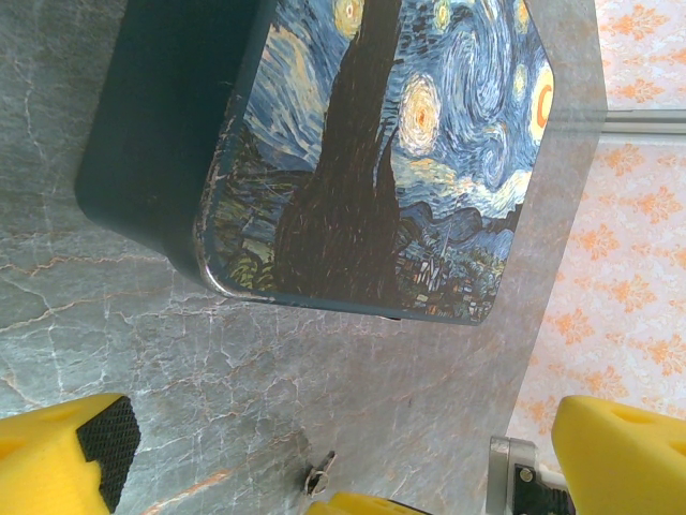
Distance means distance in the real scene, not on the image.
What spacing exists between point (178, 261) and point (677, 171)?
78.4cm

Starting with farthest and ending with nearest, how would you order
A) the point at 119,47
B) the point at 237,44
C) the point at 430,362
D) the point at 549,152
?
the point at 549,152 > the point at 430,362 > the point at 119,47 > the point at 237,44

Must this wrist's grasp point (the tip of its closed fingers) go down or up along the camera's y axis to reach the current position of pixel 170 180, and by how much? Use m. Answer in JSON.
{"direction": "up", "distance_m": 0.051}

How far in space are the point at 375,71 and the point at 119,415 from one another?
9.9cm

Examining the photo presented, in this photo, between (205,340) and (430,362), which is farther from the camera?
(430,362)

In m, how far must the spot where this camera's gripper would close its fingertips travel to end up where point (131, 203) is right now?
0.07

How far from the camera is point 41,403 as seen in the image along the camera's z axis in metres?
0.13

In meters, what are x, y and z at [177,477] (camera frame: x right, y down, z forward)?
(-0.069, 0.095, 0.181)

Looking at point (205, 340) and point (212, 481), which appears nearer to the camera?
point (205, 340)

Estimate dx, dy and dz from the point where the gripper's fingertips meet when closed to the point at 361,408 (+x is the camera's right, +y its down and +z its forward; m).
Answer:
(0.015, 0.067, 0.191)

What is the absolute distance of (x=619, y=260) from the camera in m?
0.64

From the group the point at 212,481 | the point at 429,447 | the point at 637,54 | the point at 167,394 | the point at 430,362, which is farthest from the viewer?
the point at 637,54

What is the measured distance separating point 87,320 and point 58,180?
4.6 centimetres

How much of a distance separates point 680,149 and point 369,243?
29.38 inches

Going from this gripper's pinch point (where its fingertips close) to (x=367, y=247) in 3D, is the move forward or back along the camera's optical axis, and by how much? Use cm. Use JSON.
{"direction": "forward", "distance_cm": 2.6}

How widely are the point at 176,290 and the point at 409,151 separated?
0.328ft

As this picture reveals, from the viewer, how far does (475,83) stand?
0.14m

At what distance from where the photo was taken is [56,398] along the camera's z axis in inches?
5.36

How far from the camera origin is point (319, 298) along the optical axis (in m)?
0.11

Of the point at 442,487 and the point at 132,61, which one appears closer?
the point at 132,61

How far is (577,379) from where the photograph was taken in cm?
63.1

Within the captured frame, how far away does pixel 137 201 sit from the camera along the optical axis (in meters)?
0.10

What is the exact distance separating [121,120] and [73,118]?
0.077 ft

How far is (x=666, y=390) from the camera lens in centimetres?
57.1

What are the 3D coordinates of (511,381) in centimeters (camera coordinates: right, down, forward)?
(23.6, 16.7, 56.9)

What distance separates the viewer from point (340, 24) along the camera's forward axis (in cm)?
9.3

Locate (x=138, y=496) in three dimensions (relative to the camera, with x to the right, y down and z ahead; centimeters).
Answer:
(-8.0, 9.6, 16.8)
